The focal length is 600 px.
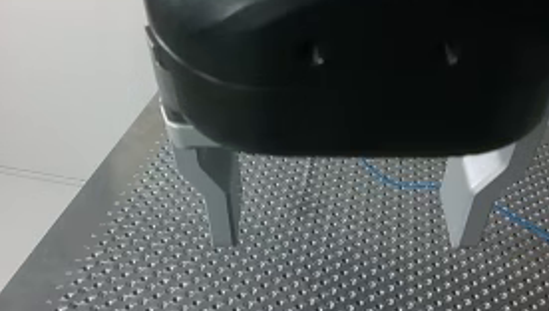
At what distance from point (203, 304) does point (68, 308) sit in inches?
4.95

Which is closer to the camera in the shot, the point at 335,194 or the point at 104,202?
the point at 104,202

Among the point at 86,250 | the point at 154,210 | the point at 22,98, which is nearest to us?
the point at 86,250

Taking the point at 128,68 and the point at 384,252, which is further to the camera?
the point at 128,68

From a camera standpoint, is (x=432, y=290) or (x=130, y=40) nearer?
(x=432, y=290)

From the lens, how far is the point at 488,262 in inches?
26.39

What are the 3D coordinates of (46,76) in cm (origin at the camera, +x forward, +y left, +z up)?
(166.5, 60.5, 20.7)

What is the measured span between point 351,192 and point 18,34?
1181 mm

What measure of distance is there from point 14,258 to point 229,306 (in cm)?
121.6

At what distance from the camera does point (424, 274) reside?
2.119 ft

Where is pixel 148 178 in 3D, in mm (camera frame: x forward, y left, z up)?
(757, 156, -29)

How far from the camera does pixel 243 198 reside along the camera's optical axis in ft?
2.424

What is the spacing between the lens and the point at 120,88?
5.364 feet

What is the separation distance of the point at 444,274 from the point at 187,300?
0.912ft

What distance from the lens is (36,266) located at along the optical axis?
61.8 centimetres

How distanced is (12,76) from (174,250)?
123.6cm

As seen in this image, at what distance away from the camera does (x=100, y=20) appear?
5.031ft

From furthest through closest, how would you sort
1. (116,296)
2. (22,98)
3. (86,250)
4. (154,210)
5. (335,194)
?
(22,98) > (335,194) > (154,210) > (86,250) > (116,296)

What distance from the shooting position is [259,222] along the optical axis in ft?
2.299

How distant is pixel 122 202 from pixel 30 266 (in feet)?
0.428

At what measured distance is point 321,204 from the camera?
0.740 meters

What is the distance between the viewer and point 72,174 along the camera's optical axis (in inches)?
72.70

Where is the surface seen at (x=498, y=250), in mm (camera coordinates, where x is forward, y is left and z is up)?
(690, -261, -110)
